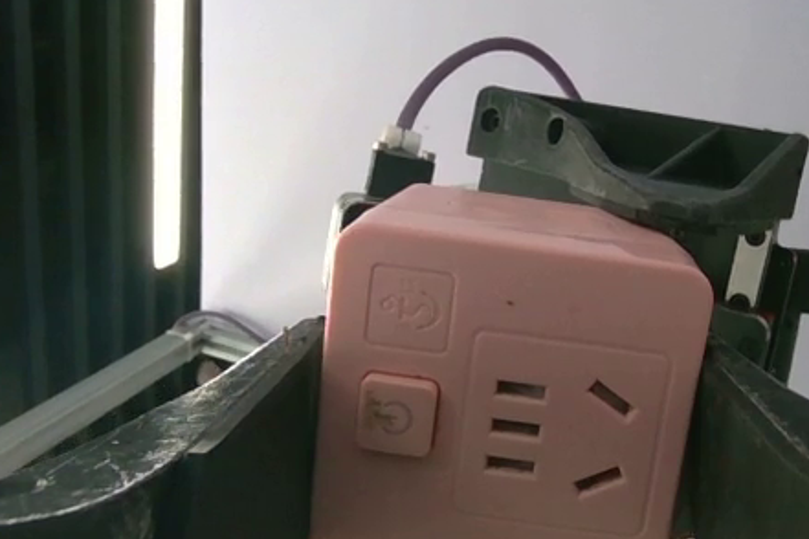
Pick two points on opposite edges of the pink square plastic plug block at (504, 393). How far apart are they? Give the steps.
Actual span: about 5.5 cm
Edge pixels: (324, 369), (689, 419)
Span in pixels = sqrt((689 - 324)^2 + (419 - 369)^2) = 368 px
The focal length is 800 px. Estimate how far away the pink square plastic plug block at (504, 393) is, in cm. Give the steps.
Distance = focal length * actual span / span in pixels = 800 * 5.5 / 368 = 12.0 cm
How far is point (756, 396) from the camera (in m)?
0.10
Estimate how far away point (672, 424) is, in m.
0.12
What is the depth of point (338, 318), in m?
0.12
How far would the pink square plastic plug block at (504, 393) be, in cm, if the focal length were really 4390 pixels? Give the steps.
Distance = focal length * actual span / span in pixels = 4390 * 5.5 / 368 = 65.6 cm
